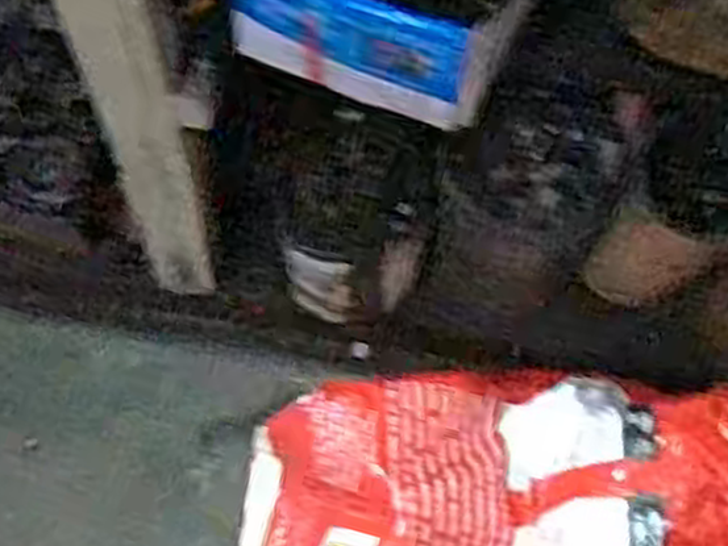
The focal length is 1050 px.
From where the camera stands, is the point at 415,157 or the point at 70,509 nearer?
the point at 415,157

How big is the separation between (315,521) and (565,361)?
1.015 ft

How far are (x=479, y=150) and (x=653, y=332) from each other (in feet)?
0.870

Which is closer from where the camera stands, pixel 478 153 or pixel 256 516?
pixel 478 153

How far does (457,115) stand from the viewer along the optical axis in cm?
79.4

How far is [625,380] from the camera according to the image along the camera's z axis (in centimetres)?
111.3

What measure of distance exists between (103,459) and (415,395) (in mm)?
360

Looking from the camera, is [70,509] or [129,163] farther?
[70,509]

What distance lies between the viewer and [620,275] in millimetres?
1030

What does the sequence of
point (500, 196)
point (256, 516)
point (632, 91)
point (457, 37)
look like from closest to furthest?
point (457, 37) → point (632, 91) → point (500, 196) → point (256, 516)

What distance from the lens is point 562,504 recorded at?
1.023 m

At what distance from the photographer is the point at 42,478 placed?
115.1 cm

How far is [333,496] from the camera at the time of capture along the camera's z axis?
3.423ft

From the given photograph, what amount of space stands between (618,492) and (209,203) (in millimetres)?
491

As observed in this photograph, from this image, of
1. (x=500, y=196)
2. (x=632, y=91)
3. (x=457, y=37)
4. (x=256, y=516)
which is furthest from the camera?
(x=256, y=516)

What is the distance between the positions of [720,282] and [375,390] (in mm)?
342

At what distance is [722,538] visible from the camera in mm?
960

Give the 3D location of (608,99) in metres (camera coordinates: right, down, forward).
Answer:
(0.203, -0.143, 0.904)

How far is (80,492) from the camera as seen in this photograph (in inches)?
44.78

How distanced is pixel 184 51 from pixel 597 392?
0.528 m

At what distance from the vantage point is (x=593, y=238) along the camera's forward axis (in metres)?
1.009

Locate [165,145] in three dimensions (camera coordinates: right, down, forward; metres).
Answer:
(-0.167, -0.106, 0.889)

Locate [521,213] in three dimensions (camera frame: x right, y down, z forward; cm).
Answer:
(14.6, -5.4, 99.4)
